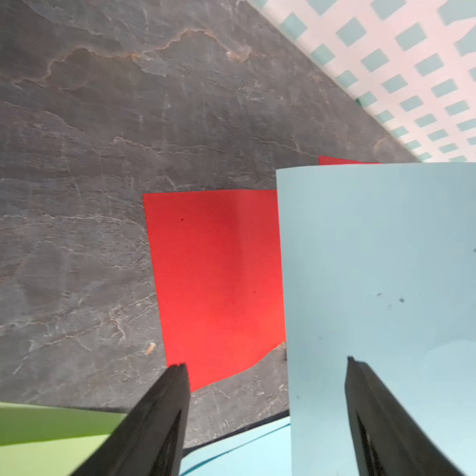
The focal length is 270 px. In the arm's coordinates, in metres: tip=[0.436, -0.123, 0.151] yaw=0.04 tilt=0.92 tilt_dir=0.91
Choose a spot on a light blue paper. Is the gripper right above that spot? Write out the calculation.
Light blue paper: at (424, 288)
Spot straight below the gripper: (148, 332)
Offset right in the image: about 0.090 m
Offset up in the image: about 0.029 m
Image right, in the arm's axes = (cos(yaw), sin(yaw)) = (cos(0.04), sin(0.04)) = (0.999, 0.040)
Image up, in the arm's axes = (-sin(yaw), cos(yaw)) = (-0.040, 0.999)
Move = offset right * image right + offset up * image up = 0.090 * (0.999, 0.040) + 0.029 * (-0.040, 0.999) = (0.089, 0.033) m
Target = tip + move = (0.436, -0.123) + (0.089, 0.033) = (0.525, -0.090) m
Distance to move = sqrt(0.089^2 + 0.033^2) = 0.095 m
Lined up (within 0.02 m)? 0.095 >= 0.02, so no
